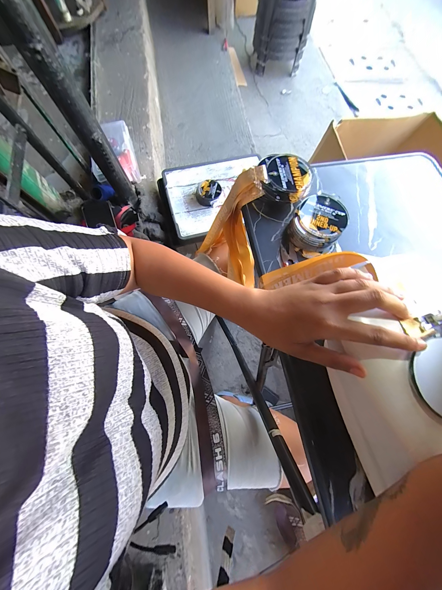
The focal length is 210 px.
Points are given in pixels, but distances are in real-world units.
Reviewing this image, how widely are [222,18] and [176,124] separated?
65.9 centimetres

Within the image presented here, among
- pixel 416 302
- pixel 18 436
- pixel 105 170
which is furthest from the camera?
pixel 105 170

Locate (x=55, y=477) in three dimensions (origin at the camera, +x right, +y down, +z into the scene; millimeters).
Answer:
(-117, 129, 149)

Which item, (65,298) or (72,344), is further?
(65,298)

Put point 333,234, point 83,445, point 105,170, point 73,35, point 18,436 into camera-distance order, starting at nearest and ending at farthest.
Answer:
point 18,436 → point 83,445 → point 333,234 → point 105,170 → point 73,35

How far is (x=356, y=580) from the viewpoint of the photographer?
0.146 metres

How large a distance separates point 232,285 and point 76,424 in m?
0.193

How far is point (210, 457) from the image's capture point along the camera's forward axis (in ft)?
1.385

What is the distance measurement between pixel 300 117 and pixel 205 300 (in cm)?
165.6

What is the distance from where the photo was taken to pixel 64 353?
0.530 feet

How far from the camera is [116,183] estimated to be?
0.621 metres

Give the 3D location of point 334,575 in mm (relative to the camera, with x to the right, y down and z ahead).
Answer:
(83, 204, 152)

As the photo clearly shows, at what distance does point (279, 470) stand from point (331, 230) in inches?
18.29

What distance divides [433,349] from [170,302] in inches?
17.39

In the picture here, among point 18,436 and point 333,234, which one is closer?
point 18,436

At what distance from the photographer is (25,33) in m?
0.321

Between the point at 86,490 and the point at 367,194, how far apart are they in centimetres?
52.7

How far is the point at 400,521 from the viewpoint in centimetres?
15.3

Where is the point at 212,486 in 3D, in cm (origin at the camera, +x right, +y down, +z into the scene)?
(-1.6, 38.5, 42.3)

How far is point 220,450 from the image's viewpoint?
42.7cm

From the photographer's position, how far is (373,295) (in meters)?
0.192

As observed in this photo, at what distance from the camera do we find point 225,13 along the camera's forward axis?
1094 millimetres

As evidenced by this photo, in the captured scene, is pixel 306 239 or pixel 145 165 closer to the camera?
pixel 306 239
